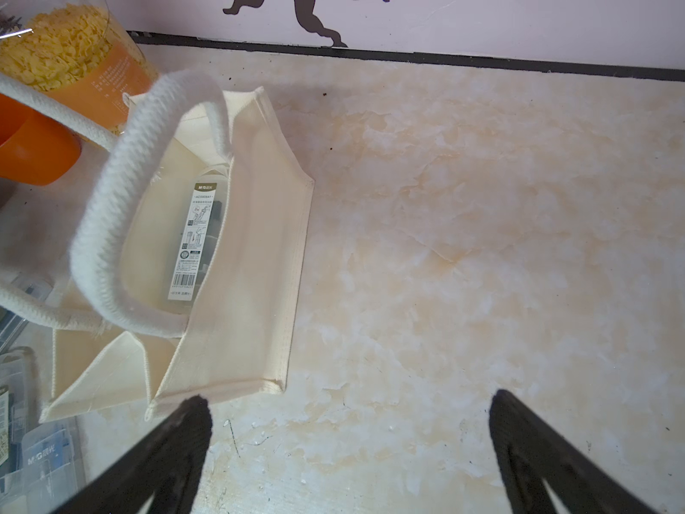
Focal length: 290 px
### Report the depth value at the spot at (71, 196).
16.1 in.

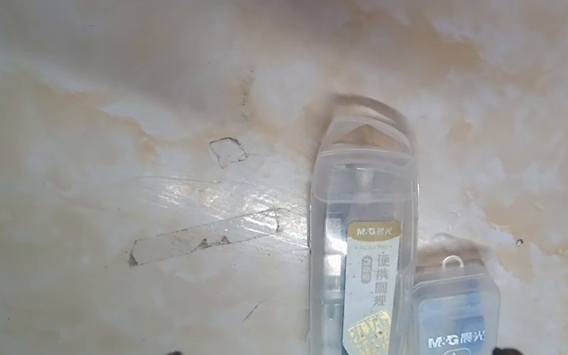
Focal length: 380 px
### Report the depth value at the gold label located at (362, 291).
6.3 in.

